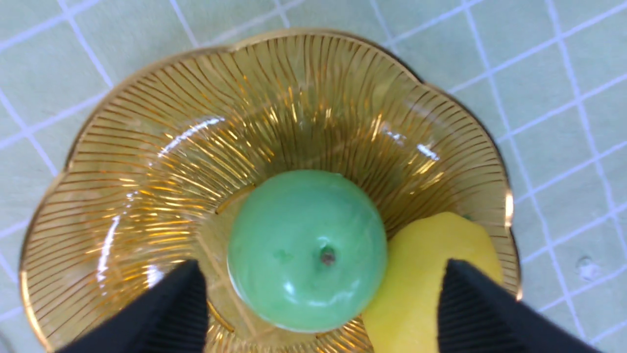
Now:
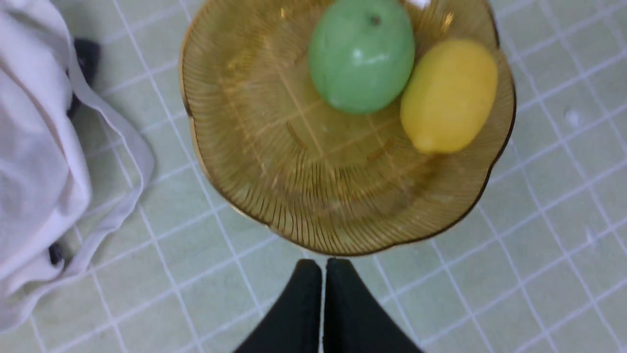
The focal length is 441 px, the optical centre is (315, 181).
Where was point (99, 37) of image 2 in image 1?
out of view
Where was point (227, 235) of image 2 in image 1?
out of view
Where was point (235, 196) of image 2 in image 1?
out of view
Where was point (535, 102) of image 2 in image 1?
[544, 250]
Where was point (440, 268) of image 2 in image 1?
out of view
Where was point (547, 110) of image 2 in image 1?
[556, 260]
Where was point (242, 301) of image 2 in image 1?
out of view
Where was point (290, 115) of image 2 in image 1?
[211, 287]
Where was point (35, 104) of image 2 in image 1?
out of view
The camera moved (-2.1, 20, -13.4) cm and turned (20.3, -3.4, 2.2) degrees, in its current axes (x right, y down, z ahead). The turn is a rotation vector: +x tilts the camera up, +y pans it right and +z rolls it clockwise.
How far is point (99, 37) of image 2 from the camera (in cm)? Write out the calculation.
In image 1: out of view, so can't triangulate
Depth by eye ≈ 35.1 cm
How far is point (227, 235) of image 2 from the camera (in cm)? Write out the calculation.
In image 1: out of view, so can't triangulate
Depth by eye ≈ 33.4 cm
